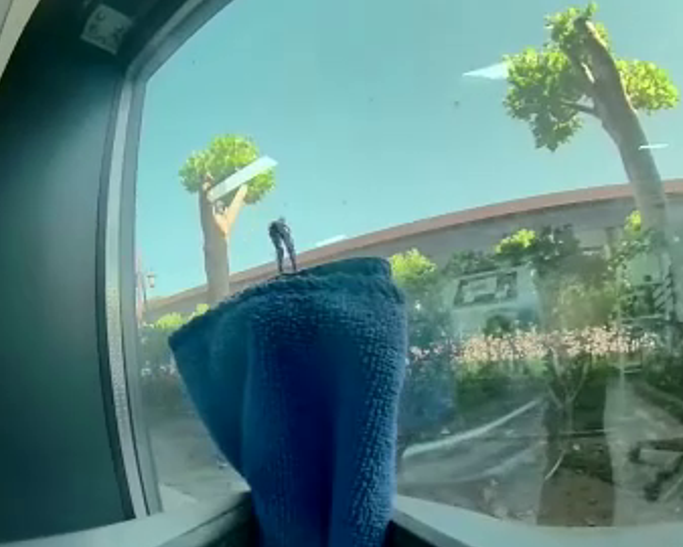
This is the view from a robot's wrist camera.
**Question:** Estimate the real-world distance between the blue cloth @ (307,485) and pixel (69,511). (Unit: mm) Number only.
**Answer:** 241

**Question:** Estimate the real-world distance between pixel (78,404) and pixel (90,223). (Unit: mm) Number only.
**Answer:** 151

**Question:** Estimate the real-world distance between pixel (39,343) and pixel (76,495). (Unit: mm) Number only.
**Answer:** 122

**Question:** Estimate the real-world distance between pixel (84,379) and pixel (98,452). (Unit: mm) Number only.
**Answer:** 61

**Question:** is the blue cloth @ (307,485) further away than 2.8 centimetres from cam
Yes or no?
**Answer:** Yes.

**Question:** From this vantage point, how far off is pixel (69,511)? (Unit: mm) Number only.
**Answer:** 133

